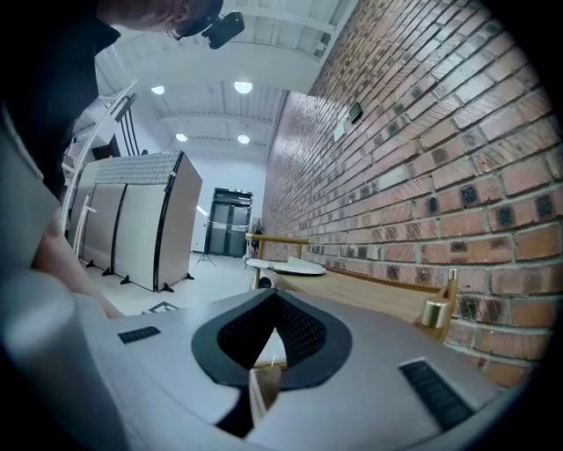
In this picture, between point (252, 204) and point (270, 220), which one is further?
point (252, 204)

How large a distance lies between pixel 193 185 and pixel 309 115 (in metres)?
1.910

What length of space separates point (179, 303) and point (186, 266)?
94.6cm

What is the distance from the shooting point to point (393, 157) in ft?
1.090

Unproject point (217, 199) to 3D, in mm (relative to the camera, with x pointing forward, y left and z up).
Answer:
(5749, 2758, 1093)

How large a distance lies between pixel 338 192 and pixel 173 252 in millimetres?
1998

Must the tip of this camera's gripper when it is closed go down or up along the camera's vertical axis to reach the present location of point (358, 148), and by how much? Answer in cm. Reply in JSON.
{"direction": "up", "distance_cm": 39.3}

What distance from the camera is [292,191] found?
1.496m

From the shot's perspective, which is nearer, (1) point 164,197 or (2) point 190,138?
(1) point 164,197

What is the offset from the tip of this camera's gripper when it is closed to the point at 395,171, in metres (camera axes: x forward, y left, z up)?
(0.223, -0.388, 0.221)

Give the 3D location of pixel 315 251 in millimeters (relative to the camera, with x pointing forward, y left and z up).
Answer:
(820, -240, -180)

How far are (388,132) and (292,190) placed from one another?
3.884ft

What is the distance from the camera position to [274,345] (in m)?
0.751

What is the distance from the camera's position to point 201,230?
5.152m

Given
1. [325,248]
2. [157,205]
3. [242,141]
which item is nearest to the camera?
[325,248]

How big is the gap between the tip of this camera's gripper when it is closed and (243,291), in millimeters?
2044

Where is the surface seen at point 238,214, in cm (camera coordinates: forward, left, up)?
(587.5, 176.6, 40.0)

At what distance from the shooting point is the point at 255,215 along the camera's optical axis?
588.0cm

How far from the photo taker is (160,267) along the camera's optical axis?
3.970 ft

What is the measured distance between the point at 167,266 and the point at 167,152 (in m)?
1.495

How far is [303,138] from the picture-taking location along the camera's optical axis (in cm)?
128.1

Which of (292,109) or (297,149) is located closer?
(297,149)

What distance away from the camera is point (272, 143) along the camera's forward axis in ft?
17.098

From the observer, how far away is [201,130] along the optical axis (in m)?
5.109

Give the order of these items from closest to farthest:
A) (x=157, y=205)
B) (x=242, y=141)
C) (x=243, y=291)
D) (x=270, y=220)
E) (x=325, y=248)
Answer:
(x=325, y=248)
(x=157, y=205)
(x=243, y=291)
(x=270, y=220)
(x=242, y=141)

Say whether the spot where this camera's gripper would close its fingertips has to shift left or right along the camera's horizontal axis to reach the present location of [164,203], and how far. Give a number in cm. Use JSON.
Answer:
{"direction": "left", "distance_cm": 131.9}

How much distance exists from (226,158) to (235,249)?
4.403 meters
